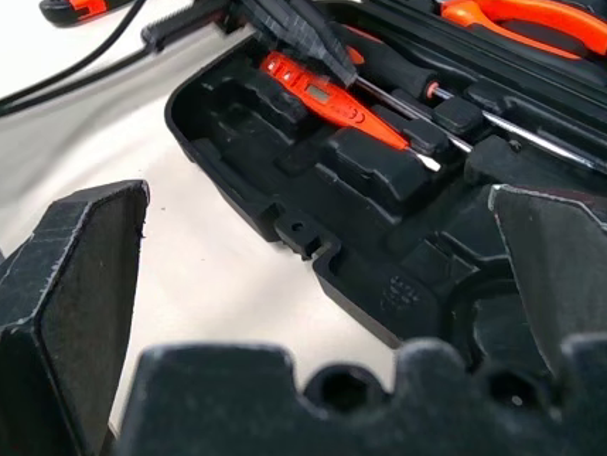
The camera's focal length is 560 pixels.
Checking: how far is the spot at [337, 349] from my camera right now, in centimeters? 22.8 cm
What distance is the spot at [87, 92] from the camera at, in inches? 13.7 in
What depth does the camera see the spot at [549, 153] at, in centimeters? 25.1 cm
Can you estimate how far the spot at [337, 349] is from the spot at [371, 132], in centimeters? 10.4 cm
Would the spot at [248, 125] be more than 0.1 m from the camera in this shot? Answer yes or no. Yes
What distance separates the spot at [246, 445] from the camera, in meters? 0.044 m
